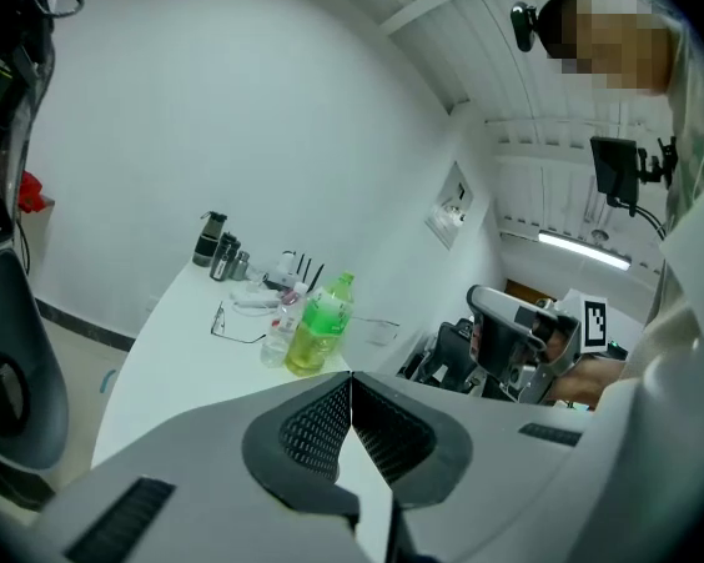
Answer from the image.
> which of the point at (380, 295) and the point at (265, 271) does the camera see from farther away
the point at (380, 295)
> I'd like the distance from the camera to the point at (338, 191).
about 105.7 centimetres
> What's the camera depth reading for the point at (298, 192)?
about 95.1 centimetres
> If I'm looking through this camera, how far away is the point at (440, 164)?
about 125.8 centimetres
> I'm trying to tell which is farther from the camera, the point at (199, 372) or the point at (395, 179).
the point at (395, 179)
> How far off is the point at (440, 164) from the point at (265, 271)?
about 147.6 centimetres
